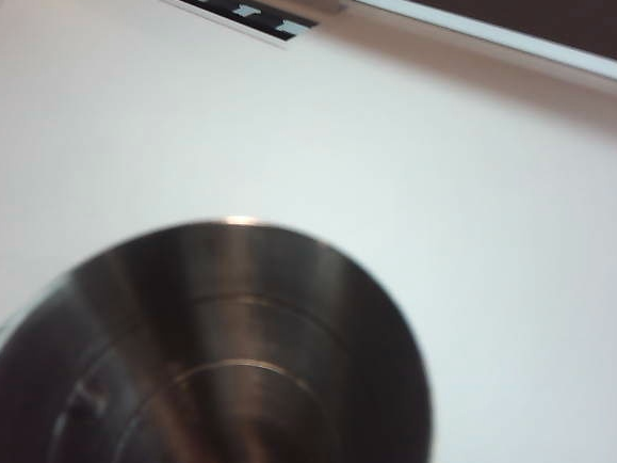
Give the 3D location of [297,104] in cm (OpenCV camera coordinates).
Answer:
(-0.9, -11.3, 42.5)

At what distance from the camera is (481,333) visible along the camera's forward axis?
26.4 cm

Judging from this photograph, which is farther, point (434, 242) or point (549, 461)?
point (434, 242)

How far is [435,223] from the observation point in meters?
0.323

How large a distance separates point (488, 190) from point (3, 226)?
32.8 cm

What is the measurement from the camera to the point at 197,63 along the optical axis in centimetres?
47.3

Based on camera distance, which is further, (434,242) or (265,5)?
(265,5)

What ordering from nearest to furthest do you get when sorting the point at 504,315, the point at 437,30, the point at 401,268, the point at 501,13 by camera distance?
the point at 504,315
the point at 401,268
the point at 501,13
the point at 437,30

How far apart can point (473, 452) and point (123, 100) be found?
376mm

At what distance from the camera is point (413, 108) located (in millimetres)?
424

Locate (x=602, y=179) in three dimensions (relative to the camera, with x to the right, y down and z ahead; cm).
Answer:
(21.6, -3.8, 36.0)

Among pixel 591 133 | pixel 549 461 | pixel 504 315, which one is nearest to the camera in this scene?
pixel 549 461

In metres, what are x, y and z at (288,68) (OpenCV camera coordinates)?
(-0.020, -0.159, 0.470)

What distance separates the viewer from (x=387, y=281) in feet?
0.944

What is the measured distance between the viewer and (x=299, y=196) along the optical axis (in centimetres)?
33.9

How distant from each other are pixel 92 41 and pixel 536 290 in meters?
0.479

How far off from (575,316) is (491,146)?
0.526 ft

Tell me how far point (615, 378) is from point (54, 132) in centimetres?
41.1

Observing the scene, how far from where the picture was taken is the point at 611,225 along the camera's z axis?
32.6 cm

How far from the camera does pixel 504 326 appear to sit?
0.879 ft

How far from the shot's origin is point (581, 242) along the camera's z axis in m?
0.314

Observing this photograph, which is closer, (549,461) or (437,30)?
(549,461)

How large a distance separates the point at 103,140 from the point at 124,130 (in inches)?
0.73
